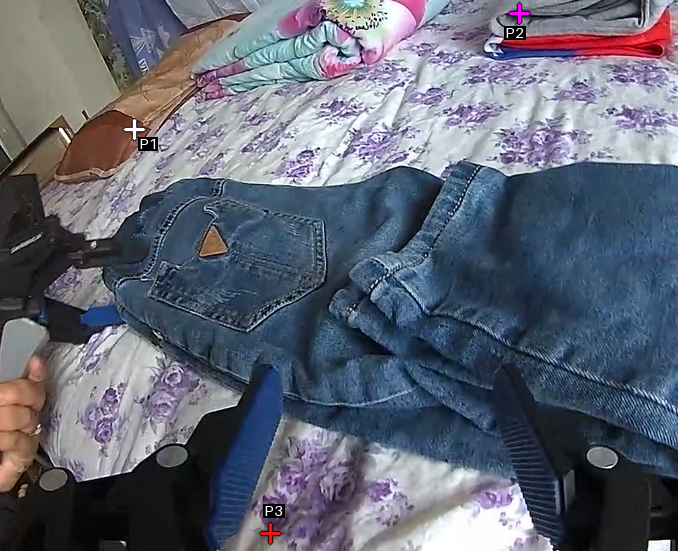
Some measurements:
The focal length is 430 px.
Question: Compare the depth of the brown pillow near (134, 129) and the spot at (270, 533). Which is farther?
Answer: The brown pillow near (134, 129) is the farther one.

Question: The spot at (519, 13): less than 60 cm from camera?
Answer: Yes

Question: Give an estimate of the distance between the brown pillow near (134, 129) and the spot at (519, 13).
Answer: It comes to 68.6 cm.

